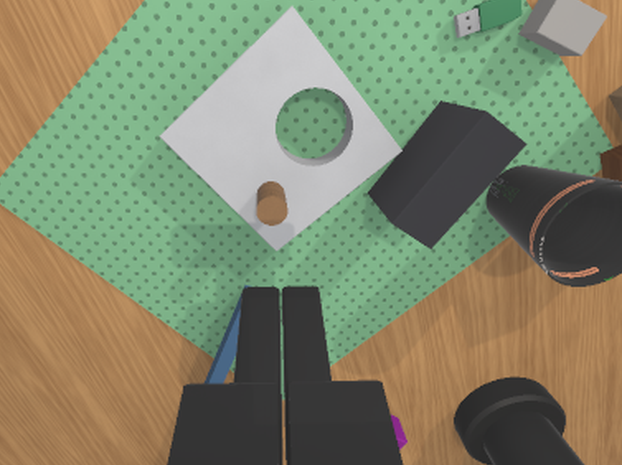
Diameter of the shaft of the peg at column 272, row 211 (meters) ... 0.018 m
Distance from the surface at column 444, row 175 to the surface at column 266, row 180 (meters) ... 0.100 m
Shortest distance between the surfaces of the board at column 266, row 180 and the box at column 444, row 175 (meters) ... 0.007 m
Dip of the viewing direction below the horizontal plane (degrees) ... 63°
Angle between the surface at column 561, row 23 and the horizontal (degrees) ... 0°
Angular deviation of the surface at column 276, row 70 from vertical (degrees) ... 90°
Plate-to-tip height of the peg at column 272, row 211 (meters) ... 0.027 m
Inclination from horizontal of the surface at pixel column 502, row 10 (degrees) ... 0°
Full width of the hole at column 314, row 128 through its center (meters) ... 0.046 m
